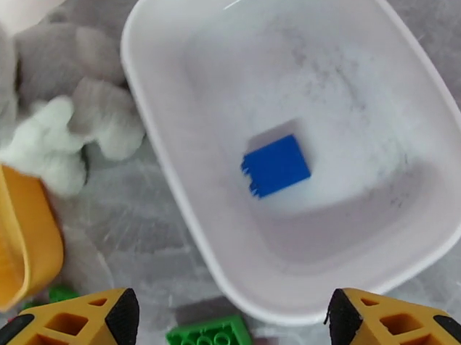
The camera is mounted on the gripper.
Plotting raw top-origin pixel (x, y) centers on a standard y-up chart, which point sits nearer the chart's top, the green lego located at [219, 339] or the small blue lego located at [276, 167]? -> The green lego
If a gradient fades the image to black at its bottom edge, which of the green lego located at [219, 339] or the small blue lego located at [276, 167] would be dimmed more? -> The green lego
